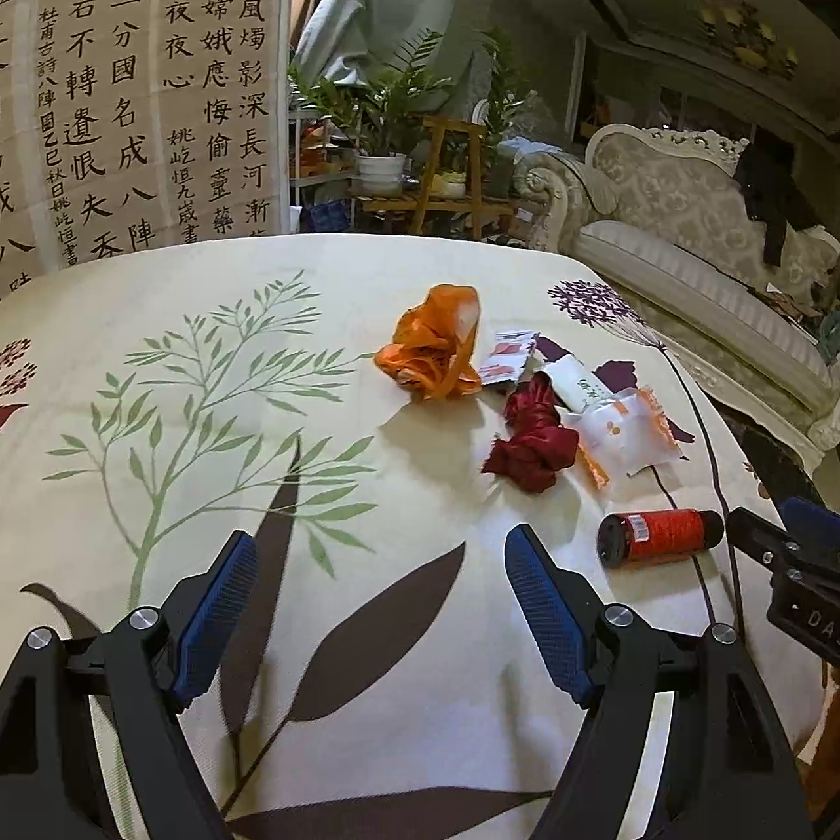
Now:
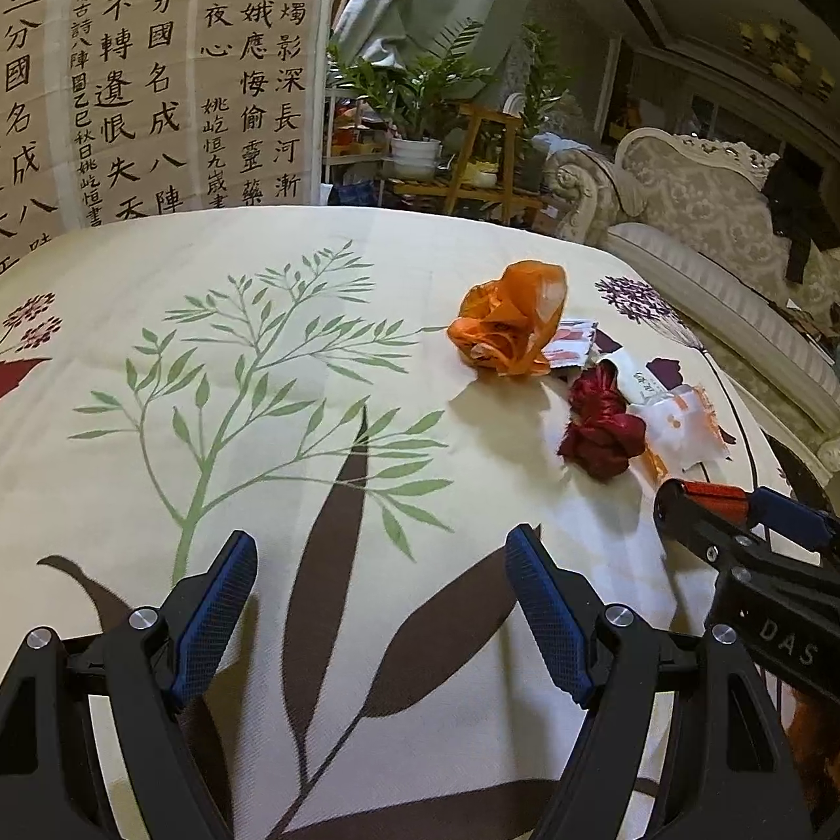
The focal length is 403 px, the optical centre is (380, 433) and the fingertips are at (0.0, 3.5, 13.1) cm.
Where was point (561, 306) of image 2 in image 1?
[474, 327]
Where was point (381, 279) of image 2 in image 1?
[325, 308]
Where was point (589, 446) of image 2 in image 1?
[515, 462]
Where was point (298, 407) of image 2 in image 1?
[238, 442]
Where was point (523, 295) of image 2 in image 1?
[443, 318]
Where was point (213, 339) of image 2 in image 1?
[167, 380]
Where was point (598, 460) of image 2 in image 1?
[525, 475]
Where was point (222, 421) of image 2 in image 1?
[172, 459]
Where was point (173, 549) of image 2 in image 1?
[129, 578]
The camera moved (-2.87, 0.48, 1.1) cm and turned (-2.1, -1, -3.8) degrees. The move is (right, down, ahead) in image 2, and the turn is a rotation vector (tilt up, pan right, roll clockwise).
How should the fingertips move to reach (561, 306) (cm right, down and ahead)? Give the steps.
In image 1: (474, 327)
Lens distortion: too large to triangulate
Depth ≈ 14.9 cm
Right of the camera ≈ 7.5 cm
Down from the camera ≈ -5.3 cm
From the fingertips = (right, down, depth) - fingertips = (7.5, -5.3, 14.9) - (0.0, 3.5, 13.1) = (7.5, -8.8, 1.8) cm
Between the fingers? no
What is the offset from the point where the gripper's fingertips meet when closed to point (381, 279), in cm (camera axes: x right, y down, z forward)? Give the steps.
In image 1: (325, 308)
Lens distortion: small
With the camera's turn undone = (325, 308) rotated by (2.1, 1, 3.8) degrees = (340, 289)
Disparity in x = 340 - 381 = -41 px
Pixels from centre = 340 - 380 = -40 px
Depth = (focal length · move right - pixels from centre · move ahead) / disparity = (403 · (-2.87) - (-40) · 1.1) / (-41) = (-1156.61 - (-44)) / (-41) = -1112.61 / (-41) = 27.1 cm
Right of the camera ≈ 0.1 cm
Down from the camera ≈ -10.9 cm
From the fingertips = (right, down, depth) - fingertips = (0.1, -10.9, 27.1) - (0.0, 3.5, 13.1) = (0.1, -14.4, 14.0) cm
Between the fingers? no
